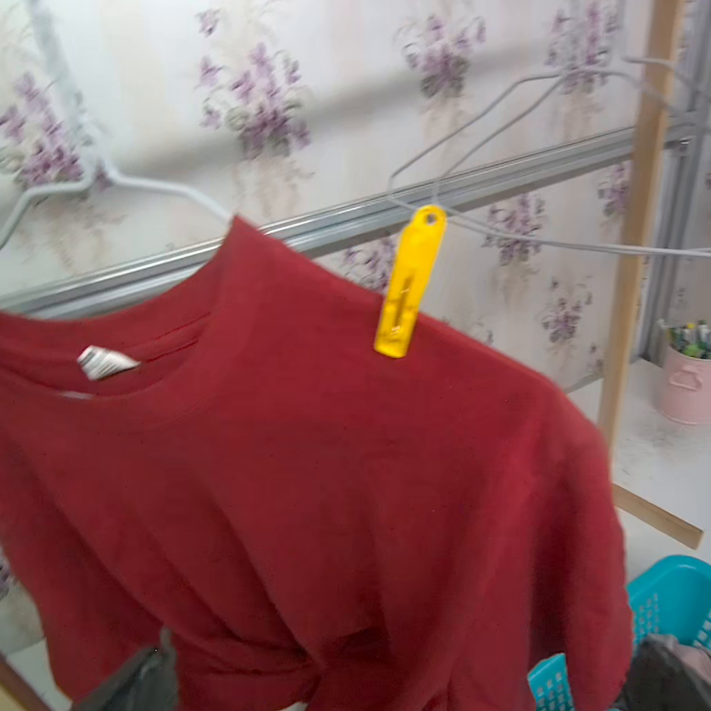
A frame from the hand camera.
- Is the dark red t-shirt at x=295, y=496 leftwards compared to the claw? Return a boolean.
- true
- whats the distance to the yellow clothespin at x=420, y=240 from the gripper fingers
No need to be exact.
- 13 centimeters
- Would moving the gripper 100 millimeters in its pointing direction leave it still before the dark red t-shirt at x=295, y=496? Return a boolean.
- true
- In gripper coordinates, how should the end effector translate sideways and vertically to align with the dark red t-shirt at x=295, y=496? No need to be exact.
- left: 6 centimeters, down: 8 centimeters
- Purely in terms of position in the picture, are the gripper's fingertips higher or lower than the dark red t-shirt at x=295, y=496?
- lower
